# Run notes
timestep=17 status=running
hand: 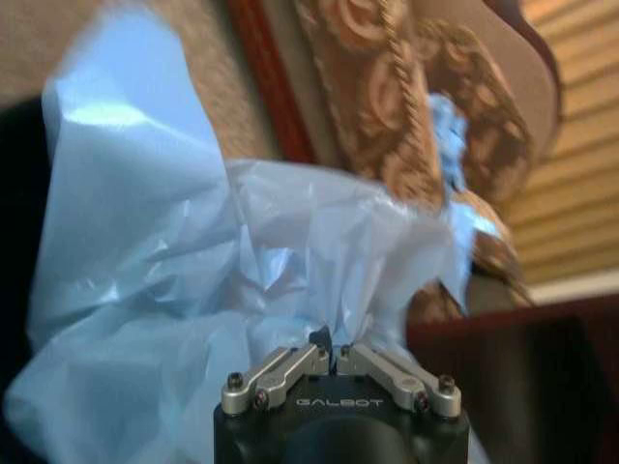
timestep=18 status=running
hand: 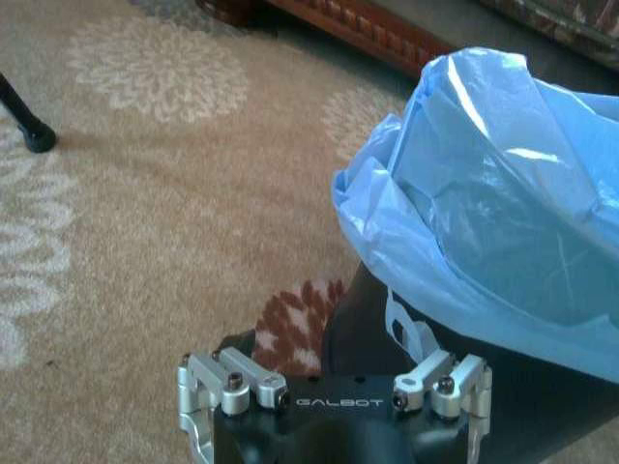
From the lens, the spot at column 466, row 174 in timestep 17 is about 1.49 m away.
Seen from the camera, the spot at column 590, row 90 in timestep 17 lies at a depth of 2.15 m.
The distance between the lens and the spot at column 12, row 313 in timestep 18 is 0.30 m.
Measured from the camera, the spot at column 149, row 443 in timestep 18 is 0.27 m away.
